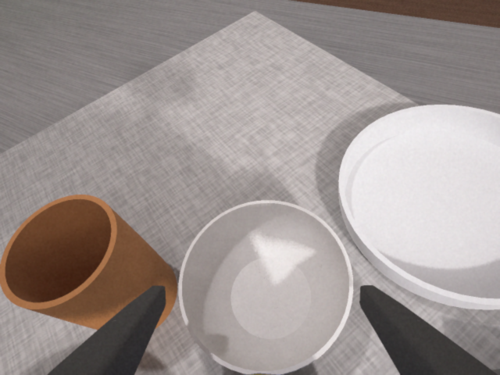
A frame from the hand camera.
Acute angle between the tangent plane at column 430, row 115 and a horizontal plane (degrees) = 87 deg
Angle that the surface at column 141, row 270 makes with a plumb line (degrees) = 0 deg
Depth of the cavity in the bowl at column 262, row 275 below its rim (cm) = 3.9 centimeters
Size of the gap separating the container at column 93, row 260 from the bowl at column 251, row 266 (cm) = 1.5 centimeters
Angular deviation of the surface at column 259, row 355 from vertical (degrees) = 39 deg
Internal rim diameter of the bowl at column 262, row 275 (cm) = 8.4 centimeters
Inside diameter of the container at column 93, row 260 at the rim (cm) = 4.8 centimeters
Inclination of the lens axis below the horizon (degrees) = 56 deg
